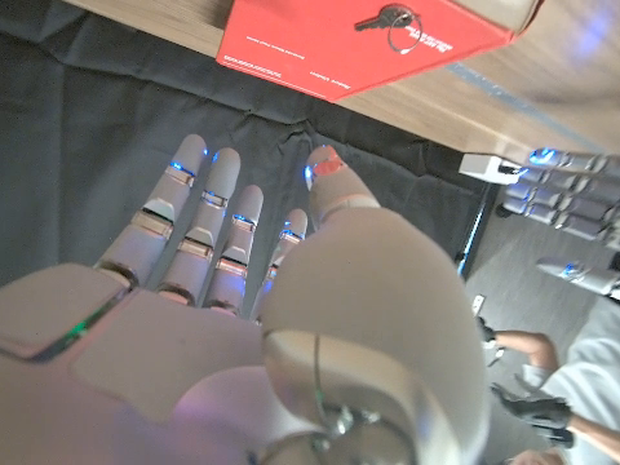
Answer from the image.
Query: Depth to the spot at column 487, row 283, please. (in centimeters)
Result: Roughly 200.9 centimeters.
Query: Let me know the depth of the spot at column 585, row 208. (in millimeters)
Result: Around 357 millimeters.
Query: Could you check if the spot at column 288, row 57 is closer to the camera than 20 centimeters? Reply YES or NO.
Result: NO.
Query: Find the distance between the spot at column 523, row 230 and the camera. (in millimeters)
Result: It's roughly 1913 millimeters from the lens.
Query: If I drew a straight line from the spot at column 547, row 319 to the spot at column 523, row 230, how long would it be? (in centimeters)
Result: Approximately 48.5 centimeters.
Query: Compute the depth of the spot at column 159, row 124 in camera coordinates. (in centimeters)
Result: Looks like 43.3 centimeters.
